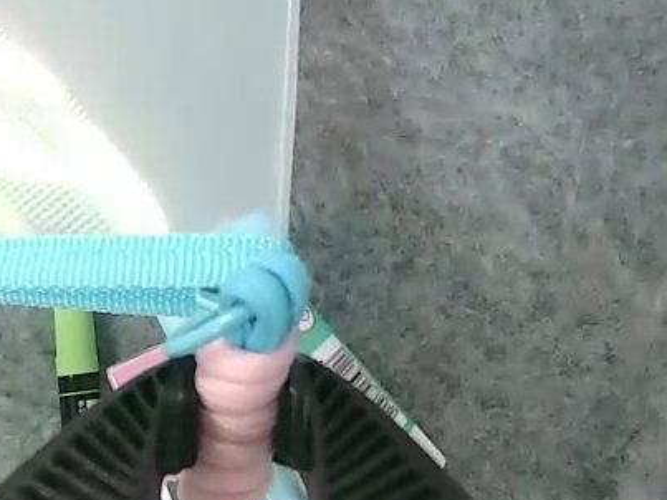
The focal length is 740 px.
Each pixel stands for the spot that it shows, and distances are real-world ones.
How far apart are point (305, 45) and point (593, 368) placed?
118mm

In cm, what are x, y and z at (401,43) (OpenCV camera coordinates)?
(1.9, -5.8, 21.3)

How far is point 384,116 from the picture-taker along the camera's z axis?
20.9 centimetres

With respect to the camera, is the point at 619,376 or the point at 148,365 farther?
the point at 619,376

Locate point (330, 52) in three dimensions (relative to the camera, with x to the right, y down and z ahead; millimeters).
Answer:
(-1, -55, 209)

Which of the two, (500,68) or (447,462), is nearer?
(447,462)

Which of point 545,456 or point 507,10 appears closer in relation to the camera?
point 545,456

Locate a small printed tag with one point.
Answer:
(366, 384)

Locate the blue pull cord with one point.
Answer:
(260,297)

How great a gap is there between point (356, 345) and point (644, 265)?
8.3 centimetres

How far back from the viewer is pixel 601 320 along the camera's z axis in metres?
0.207

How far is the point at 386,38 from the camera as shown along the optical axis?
0.213 metres

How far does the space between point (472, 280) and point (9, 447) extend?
0.128 metres

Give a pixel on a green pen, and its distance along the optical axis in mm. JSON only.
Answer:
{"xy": [76, 356], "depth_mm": 182}

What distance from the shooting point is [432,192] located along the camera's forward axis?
0.208 metres

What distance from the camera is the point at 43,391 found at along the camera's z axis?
7.32 inches

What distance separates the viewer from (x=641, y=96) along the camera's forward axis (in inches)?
8.64

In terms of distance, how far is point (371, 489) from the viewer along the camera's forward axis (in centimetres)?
9.9

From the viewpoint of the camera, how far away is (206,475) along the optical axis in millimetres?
127

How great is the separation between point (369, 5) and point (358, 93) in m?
0.026
